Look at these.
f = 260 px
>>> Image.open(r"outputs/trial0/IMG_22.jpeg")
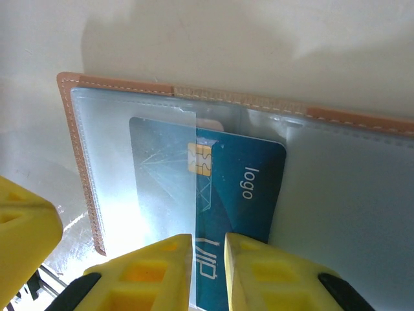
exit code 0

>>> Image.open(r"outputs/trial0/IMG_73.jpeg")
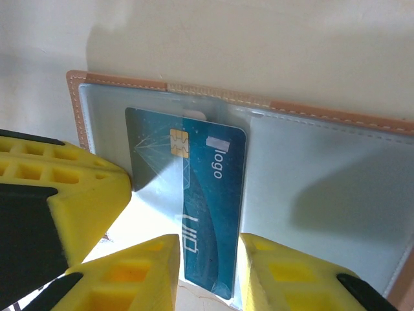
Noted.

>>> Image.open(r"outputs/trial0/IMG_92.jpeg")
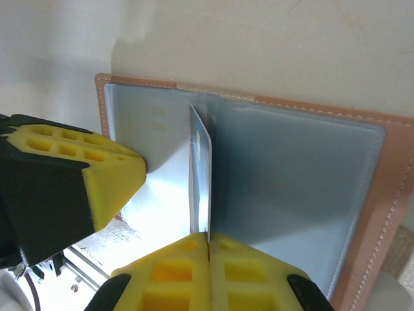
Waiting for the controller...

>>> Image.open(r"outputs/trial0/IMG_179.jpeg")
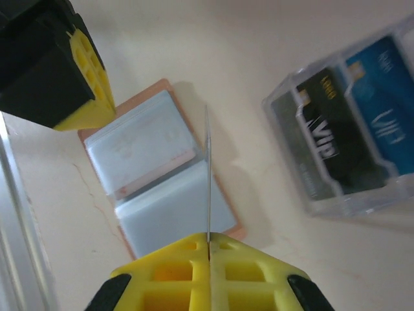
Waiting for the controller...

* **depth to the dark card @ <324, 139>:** 18cm
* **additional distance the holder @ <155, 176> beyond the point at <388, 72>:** 7cm
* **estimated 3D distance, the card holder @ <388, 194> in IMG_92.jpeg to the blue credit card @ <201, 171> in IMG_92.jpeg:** 7cm
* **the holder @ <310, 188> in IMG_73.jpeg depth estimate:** 8cm
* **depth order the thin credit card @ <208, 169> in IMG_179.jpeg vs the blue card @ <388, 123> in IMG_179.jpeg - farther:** the thin credit card
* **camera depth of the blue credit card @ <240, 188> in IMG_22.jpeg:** 8cm
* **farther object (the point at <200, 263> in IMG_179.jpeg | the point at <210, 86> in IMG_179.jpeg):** the point at <210, 86> in IMG_179.jpeg
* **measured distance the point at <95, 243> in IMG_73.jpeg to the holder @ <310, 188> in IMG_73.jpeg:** 9cm
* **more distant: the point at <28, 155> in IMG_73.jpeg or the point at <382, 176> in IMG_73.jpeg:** the point at <28, 155> in IMG_73.jpeg
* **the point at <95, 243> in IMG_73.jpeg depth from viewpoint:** 11cm
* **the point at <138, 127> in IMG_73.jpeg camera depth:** 11cm
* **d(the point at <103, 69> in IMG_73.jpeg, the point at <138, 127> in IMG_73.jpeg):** 3cm
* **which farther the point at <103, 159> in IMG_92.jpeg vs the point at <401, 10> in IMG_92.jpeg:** the point at <103, 159> in IMG_92.jpeg
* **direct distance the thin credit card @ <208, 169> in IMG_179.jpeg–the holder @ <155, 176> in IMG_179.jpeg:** 5cm
